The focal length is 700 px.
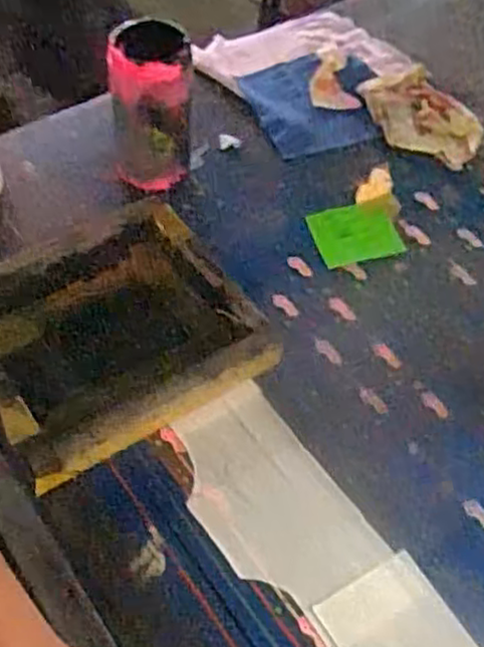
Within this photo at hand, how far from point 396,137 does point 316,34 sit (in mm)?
259

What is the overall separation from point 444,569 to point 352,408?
0.614 ft

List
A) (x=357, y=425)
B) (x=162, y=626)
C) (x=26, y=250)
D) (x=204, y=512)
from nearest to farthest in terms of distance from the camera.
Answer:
(x=162, y=626) < (x=204, y=512) < (x=357, y=425) < (x=26, y=250)

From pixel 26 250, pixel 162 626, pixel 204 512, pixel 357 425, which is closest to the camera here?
pixel 162 626

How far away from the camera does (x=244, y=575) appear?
625mm

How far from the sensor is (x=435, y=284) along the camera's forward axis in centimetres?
86.5

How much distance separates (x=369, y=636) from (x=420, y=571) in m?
0.08

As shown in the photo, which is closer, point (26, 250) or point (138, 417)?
point (138, 417)

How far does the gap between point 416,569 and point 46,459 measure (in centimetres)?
36.0

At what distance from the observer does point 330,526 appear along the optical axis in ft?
2.15

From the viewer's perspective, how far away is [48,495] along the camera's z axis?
0.64 m

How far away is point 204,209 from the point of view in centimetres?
93.3

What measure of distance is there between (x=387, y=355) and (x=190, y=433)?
0.791ft

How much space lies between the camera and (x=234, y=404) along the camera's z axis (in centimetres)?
73.1

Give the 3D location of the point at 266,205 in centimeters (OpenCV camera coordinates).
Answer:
(2.9, -14.5, 93.6)

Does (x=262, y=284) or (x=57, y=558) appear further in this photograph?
(x=262, y=284)

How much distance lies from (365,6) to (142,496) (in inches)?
37.84

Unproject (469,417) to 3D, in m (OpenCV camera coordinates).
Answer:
(0.238, 0.102, 0.756)

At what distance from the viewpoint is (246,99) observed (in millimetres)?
1086

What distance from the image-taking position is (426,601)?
2.026 ft

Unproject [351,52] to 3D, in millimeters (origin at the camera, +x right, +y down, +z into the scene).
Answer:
(160, -396, 1148)

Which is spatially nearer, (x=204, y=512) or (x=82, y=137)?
(x=204, y=512)

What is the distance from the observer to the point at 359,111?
3.515 feet
